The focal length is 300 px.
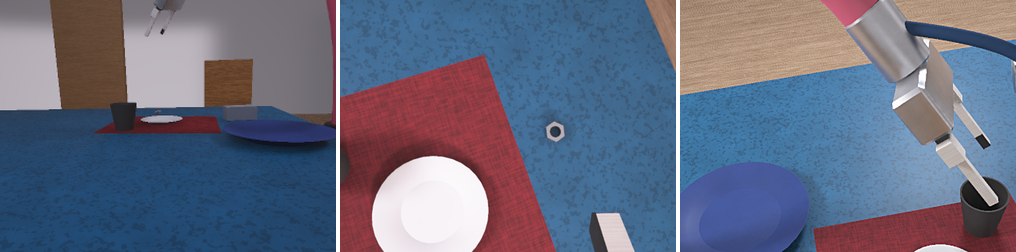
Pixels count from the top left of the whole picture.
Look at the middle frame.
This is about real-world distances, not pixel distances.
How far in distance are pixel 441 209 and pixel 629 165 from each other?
283 mm

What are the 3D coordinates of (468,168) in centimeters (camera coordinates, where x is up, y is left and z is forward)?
(-5.7, 5.3, 39.9)

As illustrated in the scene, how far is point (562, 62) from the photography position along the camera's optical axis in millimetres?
453

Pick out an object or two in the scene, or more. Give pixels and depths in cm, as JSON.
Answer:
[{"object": "nut", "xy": [560, 132], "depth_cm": 42.9}, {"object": "plate", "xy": [429, 213], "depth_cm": 39.5}]

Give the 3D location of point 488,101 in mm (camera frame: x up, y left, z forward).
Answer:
(36, 28, 429)

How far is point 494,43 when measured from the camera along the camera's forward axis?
0.441 meters

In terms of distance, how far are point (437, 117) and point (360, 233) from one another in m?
0.178

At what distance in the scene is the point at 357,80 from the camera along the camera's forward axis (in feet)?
1.339

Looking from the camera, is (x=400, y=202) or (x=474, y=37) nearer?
(x=400, y=202)

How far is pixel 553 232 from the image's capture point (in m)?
0.419

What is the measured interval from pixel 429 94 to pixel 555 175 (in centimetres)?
21.3

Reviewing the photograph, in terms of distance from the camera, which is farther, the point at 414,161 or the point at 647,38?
the point at 647,38

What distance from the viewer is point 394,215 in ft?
1.266

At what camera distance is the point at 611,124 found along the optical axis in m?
0.451

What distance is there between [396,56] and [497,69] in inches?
5.61

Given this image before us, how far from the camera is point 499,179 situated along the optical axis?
417 millimetres

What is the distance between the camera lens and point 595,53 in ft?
1.517

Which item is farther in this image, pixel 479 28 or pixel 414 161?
pixel 479 28
